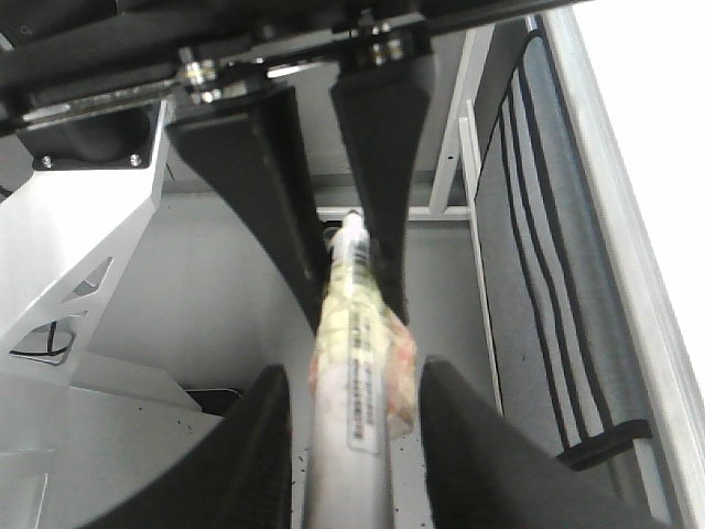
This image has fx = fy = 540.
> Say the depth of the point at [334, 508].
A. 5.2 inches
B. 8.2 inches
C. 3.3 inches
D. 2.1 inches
C
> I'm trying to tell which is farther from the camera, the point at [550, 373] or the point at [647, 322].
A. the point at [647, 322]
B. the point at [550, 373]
B
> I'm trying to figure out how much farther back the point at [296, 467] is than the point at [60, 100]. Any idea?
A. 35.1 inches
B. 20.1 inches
A
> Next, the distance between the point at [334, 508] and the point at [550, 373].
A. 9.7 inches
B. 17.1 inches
B
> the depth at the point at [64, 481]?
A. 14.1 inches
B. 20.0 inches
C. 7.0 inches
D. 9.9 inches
B
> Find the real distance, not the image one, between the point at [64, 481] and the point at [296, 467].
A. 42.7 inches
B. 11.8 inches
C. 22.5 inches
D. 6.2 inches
C
